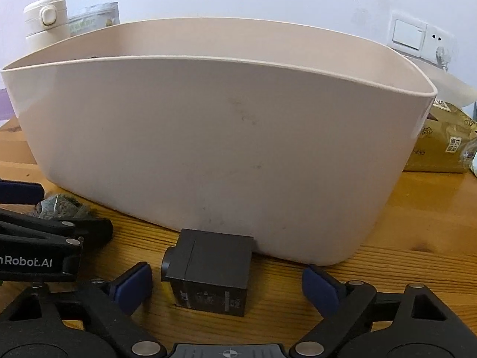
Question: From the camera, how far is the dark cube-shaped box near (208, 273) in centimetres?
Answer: 12.5 cm

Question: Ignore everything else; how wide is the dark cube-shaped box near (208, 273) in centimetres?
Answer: 4.2 cm

